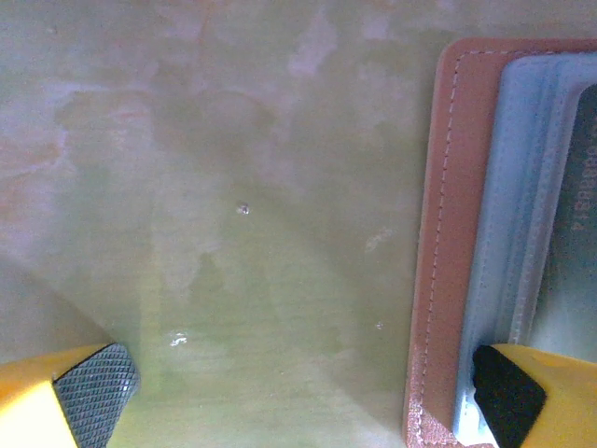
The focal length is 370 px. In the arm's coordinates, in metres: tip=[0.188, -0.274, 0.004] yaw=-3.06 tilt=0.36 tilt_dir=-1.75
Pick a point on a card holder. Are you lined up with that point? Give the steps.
Card holder: at (542, 88)
Where the gripper would land: (302, 338)
Offset right in the image ≈ 0.048 m
Offset up in the image ≈ 0.060 m
Image right, in the arm's axes = (cos(yaw), sin(yaw)) = (cos(-3.06), sin(-3.06)) = (-0.997, -0.082)
Image up, in the arm's axes = (-sin(yaw), cos(yaw)) = (0.082, -0.997)
Move = offset right · image right + offset up · image up = 0.048 · (-0.997, -0.082) + 0.060 · (0.082, -0.997) = (-0.043, -0.064) m
Goal = tip + move = (0.188, -0.274) + (-0.043, -0.064) = (0.145, -0.338) m
Length of the move = √((-0.043)² + (-0.064)²) = 0.077 m
Lined up (within 0.02 m)? 0.077 ≥ 0.02, so no
